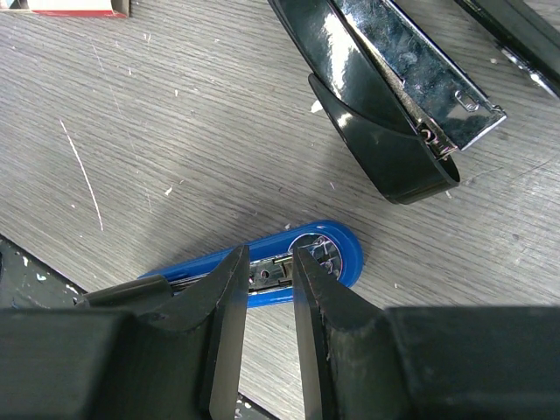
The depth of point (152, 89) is 19.4 cm.
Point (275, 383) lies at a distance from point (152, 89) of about 19.2 cm.
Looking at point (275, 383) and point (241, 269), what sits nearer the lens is point (241, 269).
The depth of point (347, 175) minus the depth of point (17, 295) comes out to -15.7 cm.
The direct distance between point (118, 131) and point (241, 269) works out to 14.5 cm.
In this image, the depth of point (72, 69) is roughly 21.5 cm.
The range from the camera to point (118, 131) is 21.3 cm.
